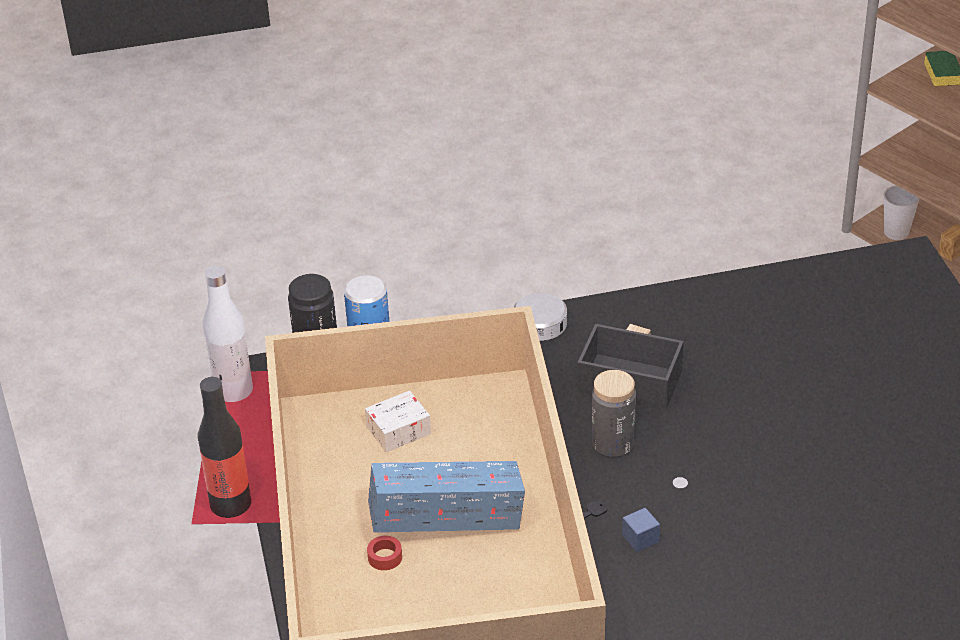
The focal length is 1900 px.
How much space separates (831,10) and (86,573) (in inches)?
97.89

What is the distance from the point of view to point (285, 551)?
2.492m

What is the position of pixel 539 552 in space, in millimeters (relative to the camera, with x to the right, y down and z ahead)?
(83, 323, 2634)

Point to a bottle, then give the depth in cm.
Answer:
[226,338], 281.1 cm

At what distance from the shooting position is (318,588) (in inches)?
102.21

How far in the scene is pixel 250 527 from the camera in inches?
139.76

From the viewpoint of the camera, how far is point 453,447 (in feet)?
9.180

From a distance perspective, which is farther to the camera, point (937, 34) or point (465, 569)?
point (937, 34)

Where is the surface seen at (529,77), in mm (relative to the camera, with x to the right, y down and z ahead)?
(122, -598, 4682)

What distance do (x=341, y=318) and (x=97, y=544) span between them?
2.493 feet

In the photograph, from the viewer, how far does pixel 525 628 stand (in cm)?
241.1

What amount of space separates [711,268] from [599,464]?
1.401 metres

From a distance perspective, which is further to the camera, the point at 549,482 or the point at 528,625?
the point at 549,482

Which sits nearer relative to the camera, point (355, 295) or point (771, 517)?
point (771, 517)

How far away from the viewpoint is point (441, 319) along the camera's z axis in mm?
2840

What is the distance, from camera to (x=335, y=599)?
8.465 ft

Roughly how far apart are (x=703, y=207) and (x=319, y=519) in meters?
1.805

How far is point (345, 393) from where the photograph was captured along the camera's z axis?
2.895 meters
